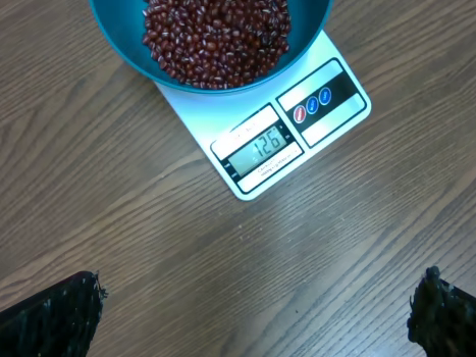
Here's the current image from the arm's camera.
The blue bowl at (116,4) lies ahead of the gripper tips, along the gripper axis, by 20.4 centimeters.
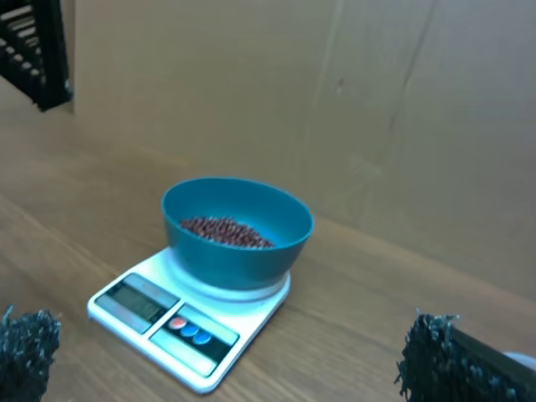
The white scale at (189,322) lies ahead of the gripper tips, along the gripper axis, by 19.7 centimeters.
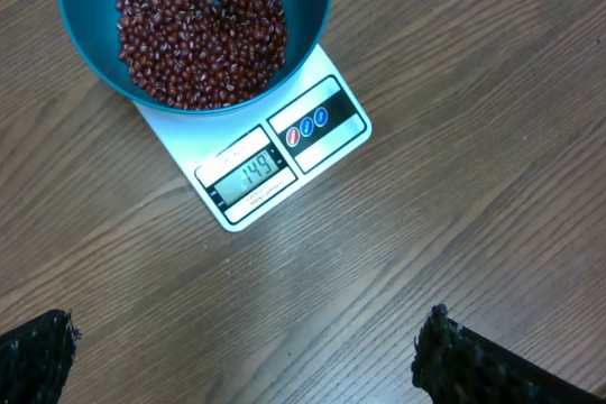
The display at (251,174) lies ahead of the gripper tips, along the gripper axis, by 21.2 centimeters.
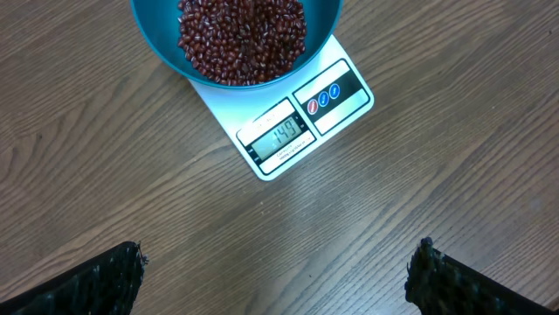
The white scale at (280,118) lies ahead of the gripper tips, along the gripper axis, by 21.7 centimeters.
